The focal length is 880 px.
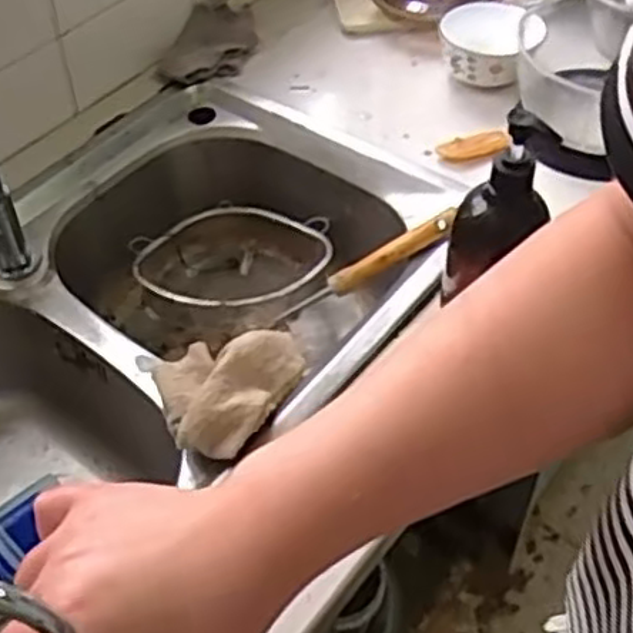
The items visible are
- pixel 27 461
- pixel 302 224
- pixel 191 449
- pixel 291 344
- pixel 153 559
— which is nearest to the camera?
pixel 153 559

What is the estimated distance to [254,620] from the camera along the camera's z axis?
34.8 centimetres

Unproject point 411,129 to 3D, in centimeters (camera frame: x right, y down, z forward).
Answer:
(9.8, -19.8, 92.1)

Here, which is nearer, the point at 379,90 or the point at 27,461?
the point at 27,461

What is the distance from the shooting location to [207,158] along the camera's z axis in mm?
957

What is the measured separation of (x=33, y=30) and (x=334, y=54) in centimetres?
35.9

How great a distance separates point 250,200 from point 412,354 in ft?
1.998

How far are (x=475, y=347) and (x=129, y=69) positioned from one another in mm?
730

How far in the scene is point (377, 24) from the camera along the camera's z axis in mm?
1047

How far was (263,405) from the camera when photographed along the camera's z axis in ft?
2.154

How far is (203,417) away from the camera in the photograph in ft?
2.102

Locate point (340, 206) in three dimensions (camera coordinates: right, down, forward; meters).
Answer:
(0.024, -0.119, 0.941)

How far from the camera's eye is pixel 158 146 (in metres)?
0.934

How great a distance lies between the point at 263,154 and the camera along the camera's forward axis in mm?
951

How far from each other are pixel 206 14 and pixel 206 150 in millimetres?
203

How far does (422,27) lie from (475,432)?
783 millimetres

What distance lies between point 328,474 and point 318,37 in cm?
80.5

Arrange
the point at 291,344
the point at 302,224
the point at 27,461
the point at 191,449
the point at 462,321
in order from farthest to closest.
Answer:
the point at 302,224 → the point at 27,461 → the point at 291,344 → the point at 191,449 → the point at 462,321

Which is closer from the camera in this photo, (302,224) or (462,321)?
(462,321)

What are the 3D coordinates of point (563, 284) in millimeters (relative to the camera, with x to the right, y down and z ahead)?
(102, -15, 382)

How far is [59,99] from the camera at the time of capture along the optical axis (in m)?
0.921

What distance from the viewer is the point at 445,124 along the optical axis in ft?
3.039

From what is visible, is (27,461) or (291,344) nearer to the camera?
(291,344)
